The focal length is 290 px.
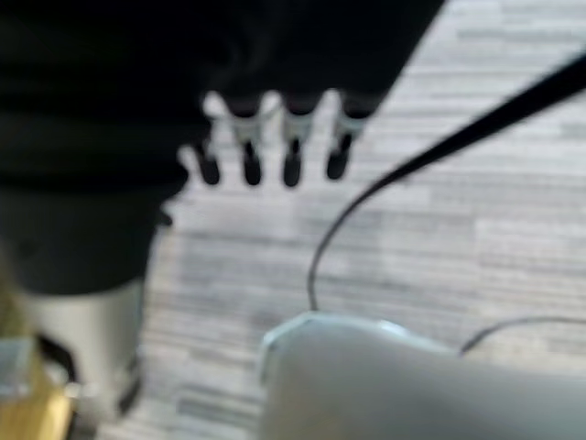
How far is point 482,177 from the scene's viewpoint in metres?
0.538

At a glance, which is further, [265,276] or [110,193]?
[265,276]

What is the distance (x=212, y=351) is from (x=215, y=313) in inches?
2.56

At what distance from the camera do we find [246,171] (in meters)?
0.163

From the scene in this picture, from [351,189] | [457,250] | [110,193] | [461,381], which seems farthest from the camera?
[351,189]

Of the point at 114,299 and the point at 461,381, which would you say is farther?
the point at 461,381

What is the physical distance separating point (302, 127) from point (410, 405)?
0.134m

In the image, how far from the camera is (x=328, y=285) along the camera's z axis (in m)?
0.524

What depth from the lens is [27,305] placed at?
3.45 inches

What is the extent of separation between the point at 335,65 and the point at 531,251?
0.577 m

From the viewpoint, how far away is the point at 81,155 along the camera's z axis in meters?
0.062

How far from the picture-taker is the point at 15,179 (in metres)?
0.062

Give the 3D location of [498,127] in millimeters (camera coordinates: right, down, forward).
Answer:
(46, -22, 61)

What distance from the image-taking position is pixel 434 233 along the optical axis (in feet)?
1.710

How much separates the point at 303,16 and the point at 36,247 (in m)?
0.085

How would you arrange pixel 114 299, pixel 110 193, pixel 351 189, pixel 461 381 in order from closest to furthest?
pixel 110 193, pixel 114 299, pixel 461 381, pixel 351 189

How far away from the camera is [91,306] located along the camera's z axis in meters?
0.093

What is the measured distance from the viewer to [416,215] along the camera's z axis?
1.763 ft

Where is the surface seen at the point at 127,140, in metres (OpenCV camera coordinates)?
(-0.033, -0.020, 0.064)

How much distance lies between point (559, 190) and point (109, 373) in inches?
27.40

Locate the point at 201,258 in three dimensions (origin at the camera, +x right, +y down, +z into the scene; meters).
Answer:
(-0.157, 0.049, 0.587)

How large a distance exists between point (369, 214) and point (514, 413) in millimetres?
469

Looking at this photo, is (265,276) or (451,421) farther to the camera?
(265,276)
